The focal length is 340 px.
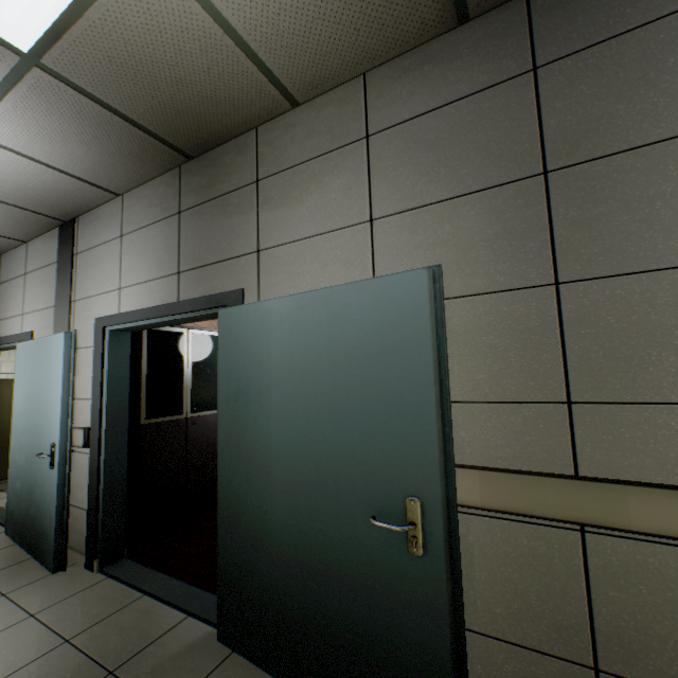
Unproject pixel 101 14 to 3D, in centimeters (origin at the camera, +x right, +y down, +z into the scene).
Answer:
(-110, -150, 156)

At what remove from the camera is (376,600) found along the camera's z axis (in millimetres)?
1485

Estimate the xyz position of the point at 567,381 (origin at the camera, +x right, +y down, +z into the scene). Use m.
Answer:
(0.92, 0.17, 1.37)

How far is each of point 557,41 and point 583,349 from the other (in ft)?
4.38

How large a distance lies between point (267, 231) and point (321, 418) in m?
1.27

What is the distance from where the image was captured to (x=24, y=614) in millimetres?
2369

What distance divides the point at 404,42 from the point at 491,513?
2.32 metres

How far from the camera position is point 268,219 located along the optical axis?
222 cm

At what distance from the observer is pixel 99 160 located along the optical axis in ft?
8.53

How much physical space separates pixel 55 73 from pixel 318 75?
145 centimetres

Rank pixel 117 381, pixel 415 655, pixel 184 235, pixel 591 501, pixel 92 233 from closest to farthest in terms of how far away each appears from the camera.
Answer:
pixel 591 501 → pixel 415 655 → pixel 184 235 → pixel 117 381 → pixel 92 233

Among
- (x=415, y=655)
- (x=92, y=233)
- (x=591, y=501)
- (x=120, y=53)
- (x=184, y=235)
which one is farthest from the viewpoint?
(x=92, y=233)

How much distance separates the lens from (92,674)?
6.14ft

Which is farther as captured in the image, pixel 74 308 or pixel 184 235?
pixel 74 308

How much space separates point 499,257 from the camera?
1521 millimetres

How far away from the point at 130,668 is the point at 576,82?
145 inches

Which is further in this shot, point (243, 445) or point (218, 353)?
point (218, 353)

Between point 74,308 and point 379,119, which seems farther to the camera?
point 74,308

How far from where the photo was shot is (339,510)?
1622 mm

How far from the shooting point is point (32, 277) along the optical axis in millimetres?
3965

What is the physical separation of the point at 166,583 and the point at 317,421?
2.13 meters

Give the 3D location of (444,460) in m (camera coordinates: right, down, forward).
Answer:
(0.44, 0.50, 1.41)

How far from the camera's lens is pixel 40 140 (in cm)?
236
